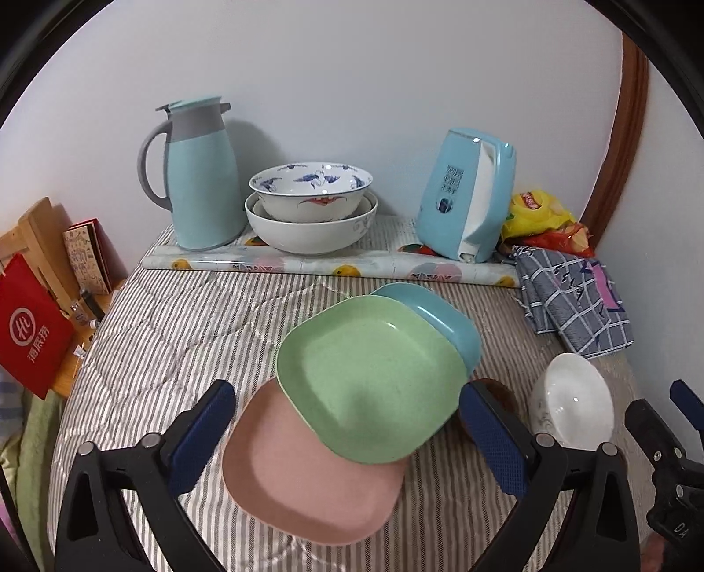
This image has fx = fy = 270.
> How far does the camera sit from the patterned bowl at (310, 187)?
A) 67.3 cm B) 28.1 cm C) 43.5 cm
C
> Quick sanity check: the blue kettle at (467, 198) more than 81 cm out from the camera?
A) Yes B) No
B
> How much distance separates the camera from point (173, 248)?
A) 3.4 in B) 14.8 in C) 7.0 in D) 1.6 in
B
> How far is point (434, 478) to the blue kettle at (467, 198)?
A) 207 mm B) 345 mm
B
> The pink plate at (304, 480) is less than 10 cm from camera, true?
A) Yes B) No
B
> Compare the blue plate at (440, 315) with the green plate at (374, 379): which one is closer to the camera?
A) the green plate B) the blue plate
A
